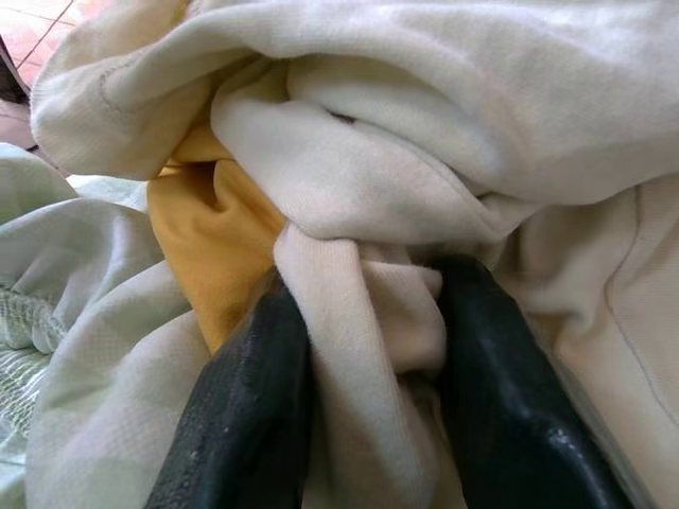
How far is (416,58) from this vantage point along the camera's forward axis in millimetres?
64

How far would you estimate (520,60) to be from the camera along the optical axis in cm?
6.4

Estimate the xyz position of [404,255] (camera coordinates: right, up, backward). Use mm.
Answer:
(11, -1, -77)

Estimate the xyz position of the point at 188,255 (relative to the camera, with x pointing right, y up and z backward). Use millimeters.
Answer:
(-34, -1, -97)

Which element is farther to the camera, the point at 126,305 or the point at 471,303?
the point at 126,305

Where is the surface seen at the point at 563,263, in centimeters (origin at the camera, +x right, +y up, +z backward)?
(4.7, -0.3, -9.0)

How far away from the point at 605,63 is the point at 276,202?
0.057 meters

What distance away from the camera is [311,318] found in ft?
0.217

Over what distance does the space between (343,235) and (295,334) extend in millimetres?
19

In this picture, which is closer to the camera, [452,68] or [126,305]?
[452,68]

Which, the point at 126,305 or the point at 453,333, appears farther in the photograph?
the point at 126,305

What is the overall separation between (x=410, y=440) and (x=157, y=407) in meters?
0.048

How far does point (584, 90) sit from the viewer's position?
63 mm

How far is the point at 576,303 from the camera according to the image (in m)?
0.089

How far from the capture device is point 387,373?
0.063m

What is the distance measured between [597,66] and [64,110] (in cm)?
9.9

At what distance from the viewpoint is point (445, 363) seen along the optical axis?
72 millimetres

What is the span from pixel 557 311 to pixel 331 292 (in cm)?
5.3

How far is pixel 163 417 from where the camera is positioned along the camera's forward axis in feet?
0.259

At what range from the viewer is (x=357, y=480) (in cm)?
6.5

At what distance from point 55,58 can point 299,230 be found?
0.076m
